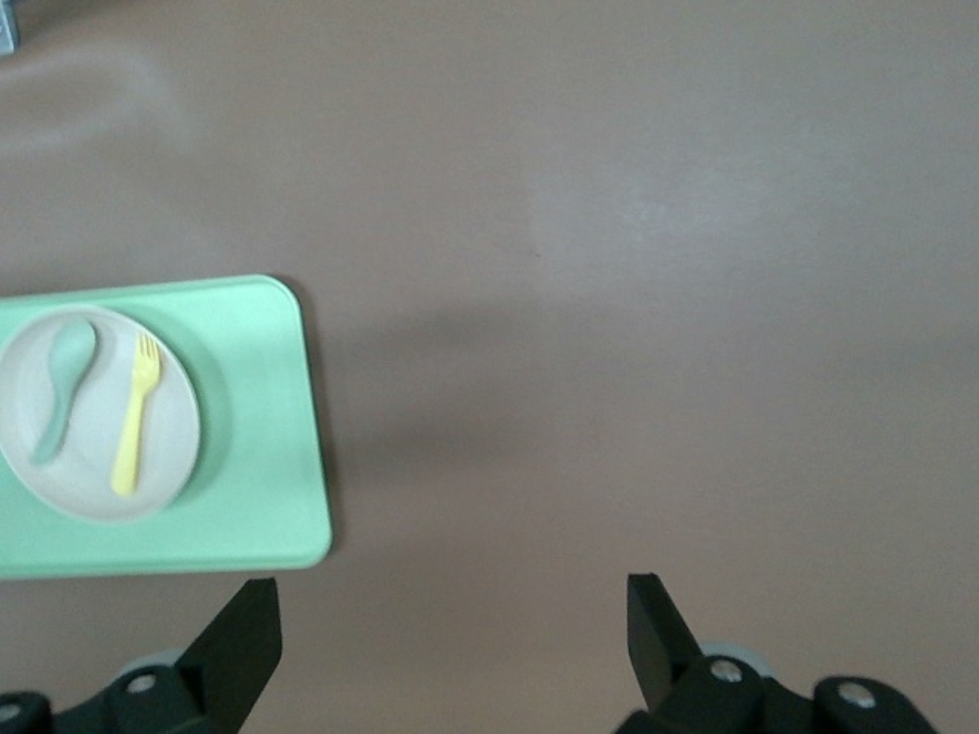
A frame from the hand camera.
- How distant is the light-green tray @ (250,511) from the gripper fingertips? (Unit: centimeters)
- 44.3 cm
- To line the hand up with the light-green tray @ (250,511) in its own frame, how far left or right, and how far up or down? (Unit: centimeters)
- left 21.0 cm, down 11.5 cm
